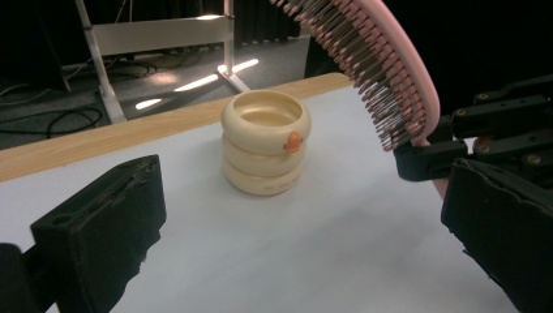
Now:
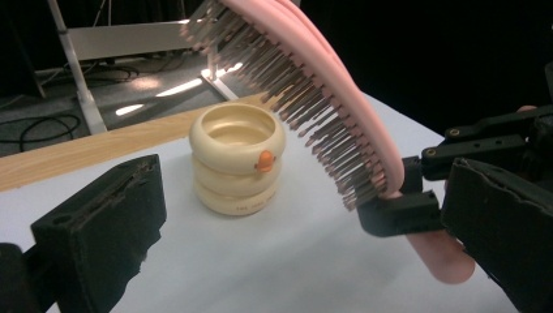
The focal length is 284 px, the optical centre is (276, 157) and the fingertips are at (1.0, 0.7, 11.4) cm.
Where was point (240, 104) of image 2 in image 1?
[267, 91]
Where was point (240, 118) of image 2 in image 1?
[267, 104]
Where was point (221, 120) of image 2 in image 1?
[250, 105]
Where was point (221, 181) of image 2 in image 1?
[250, 161]
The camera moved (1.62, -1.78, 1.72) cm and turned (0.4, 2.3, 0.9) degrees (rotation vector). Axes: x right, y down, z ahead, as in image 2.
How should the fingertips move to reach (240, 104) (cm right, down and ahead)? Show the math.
Same point in image 1: (267, 91)
Lens distortion: small
Corrected for the turn = (267, 91) rotated by (-0.4, -2.3, -0.9) degrees = (255, 93)
Disparity in x = 255 - 240 = 15 px
Pixels from centre = 255 - 276 = -21 px
Depth = (focal length * move right - pixels from centre * move ahead) / disparity = (284 * 1.62 - (-21) * 1.72) / 15 = (460.08 - (-36.12)) / 15 = 496.2 / 15 = 33.1 cm
Right of the camera = (x - centre x) * depth / focal length = (240 - 276) * 33.1 / 284 = -4.2 cm
Down from the camera = (y - centre y) * depth / focal length = (104 - 157) * 33.1 / 284 = -6.2 cm
From the fingertips = (right, down, depth) - fingertips = (-4.2, -6.2, 33.1) - (1.0, 0.7, 11.4) = (-5.2, -6.9, 21.7) cm
Between the fingers? no
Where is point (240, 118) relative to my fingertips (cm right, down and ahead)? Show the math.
Same point in image 1: (267, 104)
Lens distortion: small
Corrected for the turn = (267, 104) rotated by (-0.4, -2.3, -0.9) degrees = (255, 106)
Disparity in x = 255 - 240 = 15 px
Pixels from centre = 255 - 276 = -21 px
Depth = (focal length * move right - pixels from centre * move ahead) / disparity = (284 * 1.62 - (-21) * 1.72) / 15 = (460.08 - (-36.12)) / 15 = 496.2 / 15 = 33.1 cm
Right of the camera = (x - centre x) * depth / focal length = (240 - 276) * 33.1 / 284 = -4.2 cm
Down from the camera = (y - centre y) * depth / focal length = (118 - 157) * 33.1 / 284 = -4.5 cm
From the fingertips = (right, down, depth) - fingertips = (-4.2, -4.5, 33.1) - (1.0, 0.7, 11.4) = (-5.2, -5.2, 21.7) cm
Between the fingers? no
